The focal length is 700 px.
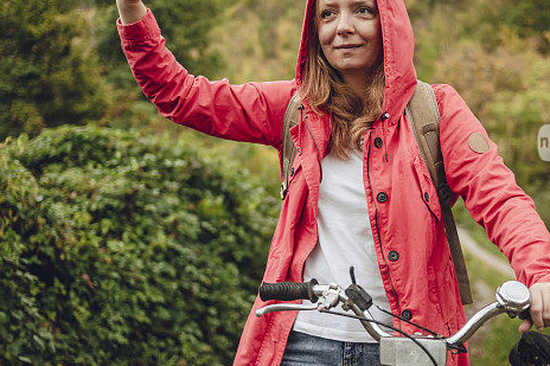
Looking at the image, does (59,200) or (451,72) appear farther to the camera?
(451,72)

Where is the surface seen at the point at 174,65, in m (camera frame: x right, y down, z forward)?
(-0.31, -0.37, 2.21)

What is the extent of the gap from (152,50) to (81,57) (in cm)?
497

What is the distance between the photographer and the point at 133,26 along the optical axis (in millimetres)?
2152

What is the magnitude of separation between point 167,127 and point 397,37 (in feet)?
29.4

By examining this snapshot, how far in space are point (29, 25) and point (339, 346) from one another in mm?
4492

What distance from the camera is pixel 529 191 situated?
51.0 ft

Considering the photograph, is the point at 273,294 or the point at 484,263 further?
the point at 484,263

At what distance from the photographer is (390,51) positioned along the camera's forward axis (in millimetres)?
2130

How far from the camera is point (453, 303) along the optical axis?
6.81ft

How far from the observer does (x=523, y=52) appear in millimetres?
23944

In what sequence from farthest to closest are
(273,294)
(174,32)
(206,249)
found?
(174,32)
(206,249)
(273,294)

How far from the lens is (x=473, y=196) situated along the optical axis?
1.92 metres

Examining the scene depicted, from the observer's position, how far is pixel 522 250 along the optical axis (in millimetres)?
1711

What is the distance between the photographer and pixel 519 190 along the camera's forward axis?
188cm

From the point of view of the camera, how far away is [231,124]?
7.44 ft

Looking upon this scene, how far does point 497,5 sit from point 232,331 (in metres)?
26.0

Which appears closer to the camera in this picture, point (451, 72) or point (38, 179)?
point (38, 179)

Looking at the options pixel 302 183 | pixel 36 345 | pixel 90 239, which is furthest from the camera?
pixel 90 239

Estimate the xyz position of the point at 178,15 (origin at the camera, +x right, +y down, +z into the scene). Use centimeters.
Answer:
(-199, -347, 1459)

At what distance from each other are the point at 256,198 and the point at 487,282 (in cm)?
550

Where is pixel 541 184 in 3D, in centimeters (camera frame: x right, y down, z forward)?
(627, 3, 1623)

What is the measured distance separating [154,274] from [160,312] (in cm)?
25
